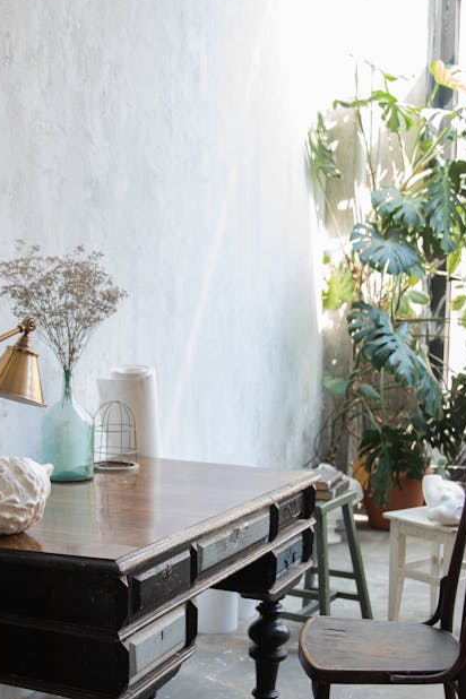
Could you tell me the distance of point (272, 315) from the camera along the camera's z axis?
192 inches

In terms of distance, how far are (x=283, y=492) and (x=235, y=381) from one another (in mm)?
1942

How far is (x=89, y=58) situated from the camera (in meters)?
3.16

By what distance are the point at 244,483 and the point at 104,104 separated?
1419mm

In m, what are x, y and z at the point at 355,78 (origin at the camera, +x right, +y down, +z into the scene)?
(0.70, -1.54, 5.78)

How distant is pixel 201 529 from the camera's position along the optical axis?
205 centimetres

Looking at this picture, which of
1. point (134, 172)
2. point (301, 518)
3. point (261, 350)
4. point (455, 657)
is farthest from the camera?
point (261, 350)

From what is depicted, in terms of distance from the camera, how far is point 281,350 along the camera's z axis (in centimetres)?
501

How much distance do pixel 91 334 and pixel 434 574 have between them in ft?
5.46

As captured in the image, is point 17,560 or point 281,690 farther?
point 281,690

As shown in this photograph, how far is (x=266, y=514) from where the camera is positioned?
241 centimetres

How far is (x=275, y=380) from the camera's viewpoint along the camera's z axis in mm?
4939

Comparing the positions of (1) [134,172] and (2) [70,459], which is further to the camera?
(1) [134,172]

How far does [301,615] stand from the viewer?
3.40 meters

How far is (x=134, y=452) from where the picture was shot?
296 centimetres

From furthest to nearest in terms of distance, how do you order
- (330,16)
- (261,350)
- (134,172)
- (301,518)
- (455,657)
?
(330,16) > (261,350) > (134,172) > (301,518) > (455,657)

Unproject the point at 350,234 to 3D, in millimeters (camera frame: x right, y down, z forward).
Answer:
(648, -632, 5543)

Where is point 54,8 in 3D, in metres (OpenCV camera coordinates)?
(-0.53, -1.00, 2.96)

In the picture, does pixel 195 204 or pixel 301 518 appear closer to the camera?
pixel 301 518

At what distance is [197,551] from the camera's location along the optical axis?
80.3 inches

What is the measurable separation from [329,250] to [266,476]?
10.8ft

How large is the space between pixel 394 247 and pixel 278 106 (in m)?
0.90

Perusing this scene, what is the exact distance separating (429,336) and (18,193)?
10.4 ft
